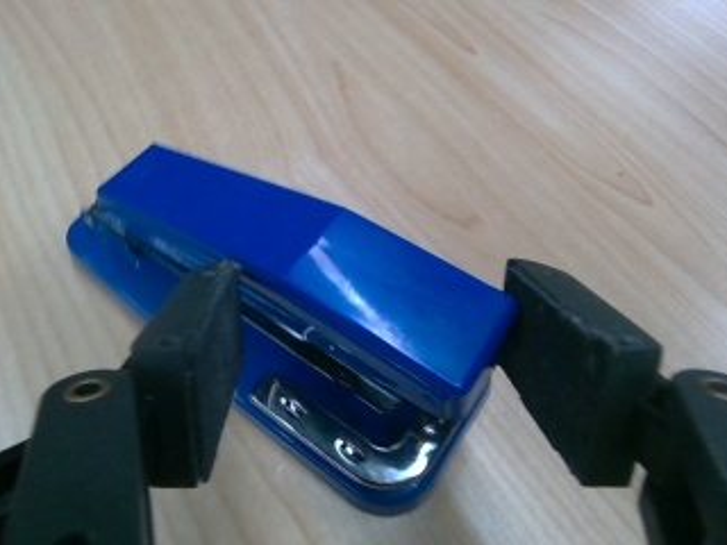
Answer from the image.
depth of the stapler located at (307, 250): 0.096 meters
the spot at (232, 64) depth estimate: 0.210 meters
the spot at (191, 37) range from camera: 0.218 meters
the spot at (666, 244) depth from viewpoint: 0.176 meters
